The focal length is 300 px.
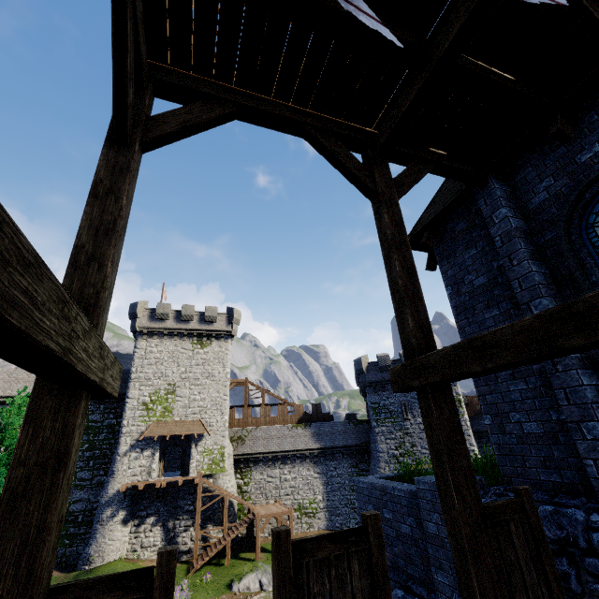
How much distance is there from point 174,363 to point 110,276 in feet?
104

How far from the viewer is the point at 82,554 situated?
24.0 meters

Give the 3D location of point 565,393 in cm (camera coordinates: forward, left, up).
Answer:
(462, -411, -145)

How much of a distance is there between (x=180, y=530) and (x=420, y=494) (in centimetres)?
2843

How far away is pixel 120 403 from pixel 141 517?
1075cm

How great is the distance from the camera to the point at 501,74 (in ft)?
15.4

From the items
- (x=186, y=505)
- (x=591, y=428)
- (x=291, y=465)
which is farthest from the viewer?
(x=291, y=465)

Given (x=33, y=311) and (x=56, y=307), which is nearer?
(x=33, y=311)

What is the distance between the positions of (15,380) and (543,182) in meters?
40.5

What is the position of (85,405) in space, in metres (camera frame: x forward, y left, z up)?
(2.49, 1.78, -0.88)

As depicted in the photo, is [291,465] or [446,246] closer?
[446,246]

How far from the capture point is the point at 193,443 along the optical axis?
29203 millimetres

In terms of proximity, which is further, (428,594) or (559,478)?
(428,594)

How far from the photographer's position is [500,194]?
598 centimetres

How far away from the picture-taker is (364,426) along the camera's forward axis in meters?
34.1

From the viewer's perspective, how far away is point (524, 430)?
18.2ft

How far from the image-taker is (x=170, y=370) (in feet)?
103

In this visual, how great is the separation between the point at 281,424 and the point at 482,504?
33488 mm

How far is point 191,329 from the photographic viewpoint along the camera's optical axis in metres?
33.3

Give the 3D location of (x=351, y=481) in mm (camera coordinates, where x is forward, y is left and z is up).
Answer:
(32156, -5577, -19545)

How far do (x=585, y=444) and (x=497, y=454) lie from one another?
1.92 metres

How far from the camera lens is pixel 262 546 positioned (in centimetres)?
2672

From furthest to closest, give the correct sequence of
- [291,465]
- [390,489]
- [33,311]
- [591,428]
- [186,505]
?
[291,465]
[186,505]
[390,489]
[591,428]
[33,311]
